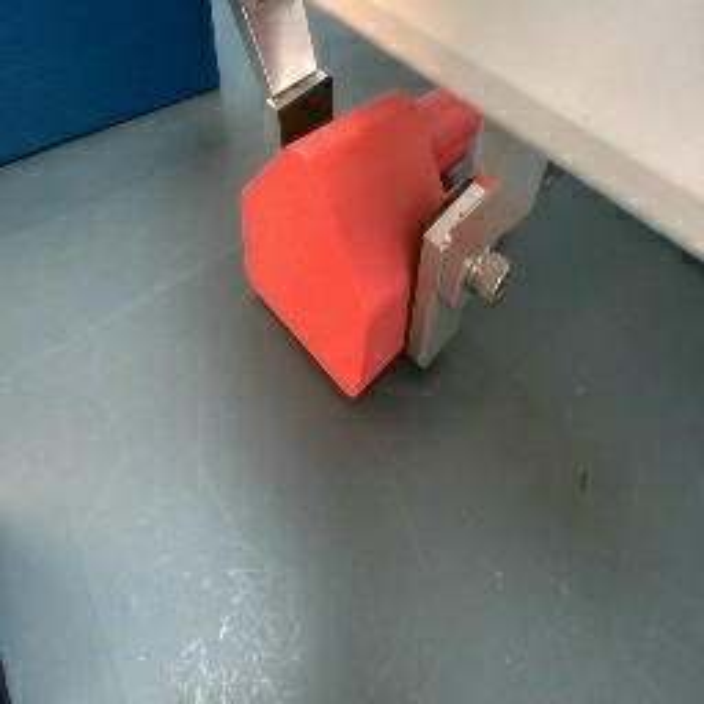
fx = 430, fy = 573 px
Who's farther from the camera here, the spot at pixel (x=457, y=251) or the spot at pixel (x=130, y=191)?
The spot at pixel (x=130, y=191) is further away.
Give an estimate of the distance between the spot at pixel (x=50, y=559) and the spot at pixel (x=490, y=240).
About 12.5cm.
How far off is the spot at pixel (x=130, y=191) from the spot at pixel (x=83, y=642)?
Roughly 12.3cm in a straight line.
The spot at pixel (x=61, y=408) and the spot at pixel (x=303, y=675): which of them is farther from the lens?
The spot at pixel (x=61, y=408) is further.
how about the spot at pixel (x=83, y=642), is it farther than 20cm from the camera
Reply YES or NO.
NO
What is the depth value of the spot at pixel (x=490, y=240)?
10.8cm.
